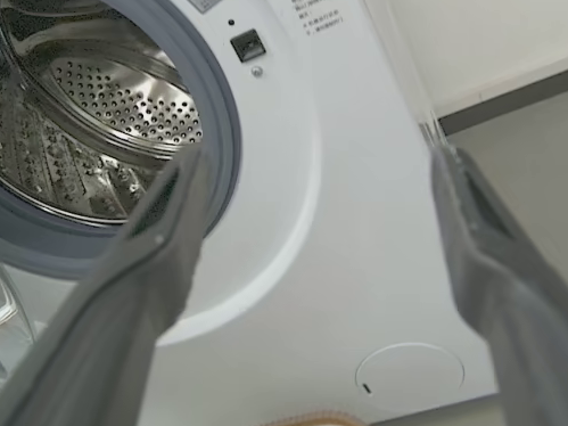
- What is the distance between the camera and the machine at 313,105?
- I'd say 44.1 centimetres.
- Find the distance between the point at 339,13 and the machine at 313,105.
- My estimate is 7.8 centimetres.
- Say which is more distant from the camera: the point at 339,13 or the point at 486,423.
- I'd go with the point at 486,423.
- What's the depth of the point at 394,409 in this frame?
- It's 66.3 centimetres away.
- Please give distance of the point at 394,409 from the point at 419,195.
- Roughly 29.5 centimetres in a straight line.
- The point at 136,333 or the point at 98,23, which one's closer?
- That's the point at 136,333.
